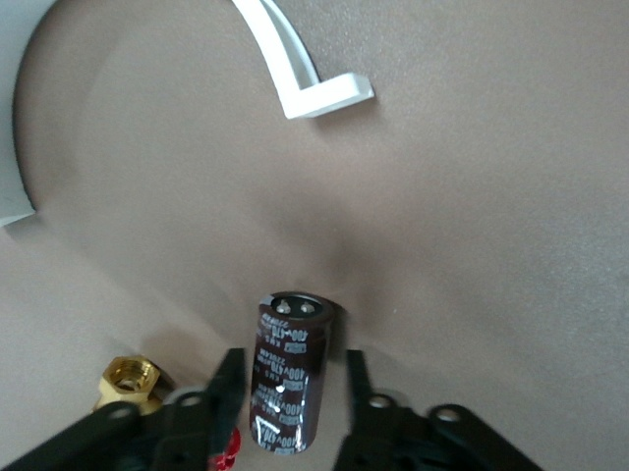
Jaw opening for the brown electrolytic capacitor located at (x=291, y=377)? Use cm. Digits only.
2.9

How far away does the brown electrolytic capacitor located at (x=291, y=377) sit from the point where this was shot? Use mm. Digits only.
146

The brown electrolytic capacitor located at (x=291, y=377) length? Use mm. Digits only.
66

